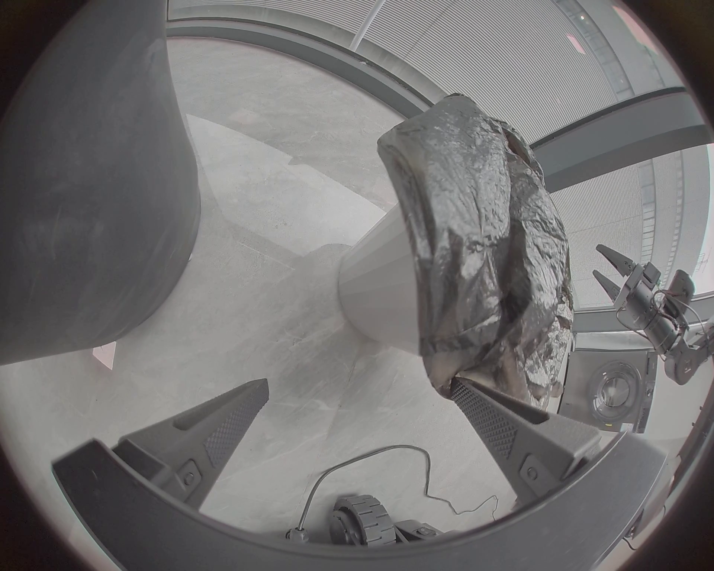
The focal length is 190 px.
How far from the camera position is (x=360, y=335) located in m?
0.321

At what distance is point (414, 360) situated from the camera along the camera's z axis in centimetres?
37.7

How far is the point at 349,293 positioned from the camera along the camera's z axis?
274 millimetres

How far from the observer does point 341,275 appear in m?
0.296

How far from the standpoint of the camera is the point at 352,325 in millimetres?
317
